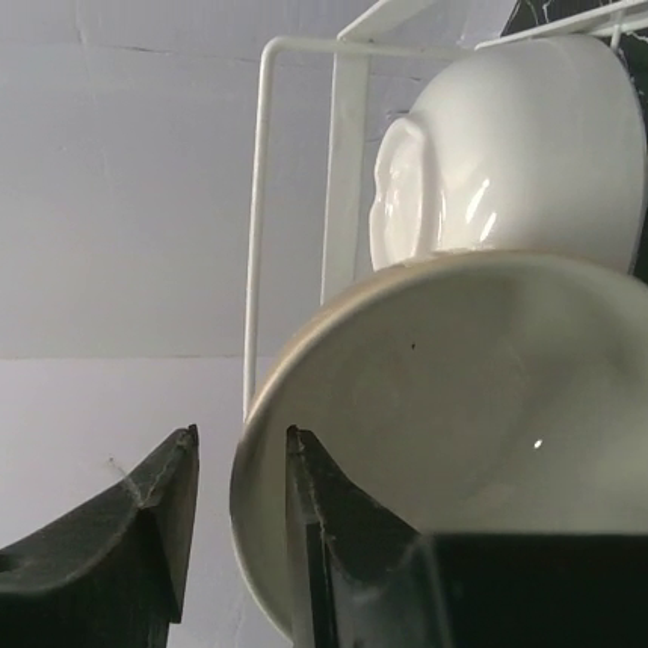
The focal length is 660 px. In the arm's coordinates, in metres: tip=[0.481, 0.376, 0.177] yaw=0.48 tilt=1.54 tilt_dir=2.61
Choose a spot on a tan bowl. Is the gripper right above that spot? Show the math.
Tan bowl: pixel (506, 410)
Where the gripper would land: (574, 443)
Offset right in the picture ≈ -0.003 m
Offset up in the picture ≈ 0.009 m
Picture right, in the arm's axes = (cos(yaw), sin(yaw)) = (cos(0.48), sin(0.48)) = (0.887, 0.462)
Picture up, in the arm's axes = (-sin(yaw), cos(yaw)) = (-0.462, 0.887)
Move = offset right · picture right + offset up · picture up = -0.003 · (0.887, 0.462) + 0.009 · (-0.462, 0.887) = (-0.007, 0.007) m
Target = tip + move = (0.481, 0.376) + (-0.007, 0.007) = (0.474, 0.383) m
Length of the move = √((-0.007)² + 0.007²) = 0.010 m
Lined up (within 0.02 m)? 0.010 < 0.02, so yes
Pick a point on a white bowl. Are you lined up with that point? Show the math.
White bowl: pixel (523, 153)
Where the gripper would land: (574, 443)
Offset right in the picture ≈ -0.010 m
Offset up in the picture ≈ 0.078 m
Picture right, in the arm's axes = (cos(yaw), sin(yaw)) = (cos(0.48), sin(0.48)) = (0.887, 0.462)
Picture up, in the arm's axes = (-sin(yaw), cos(yaw)) = (-0.462, 0.887)
Move = offset right · picture right + offset up · picture up = -0.010 · (0.887, 0.462) + 0.078 · (-0.462, 0.887) = (-0.045, 0.065) m
Target = tip + move = (0.481, 0.376) + (-0.045, 0.065) = (0.436, 0.441) m
Length of the move = √((-0.045)² + 0.065²) = 0.079 m
Lined up (within 0.02 m)? 0.079 ≥ 0.02, so no
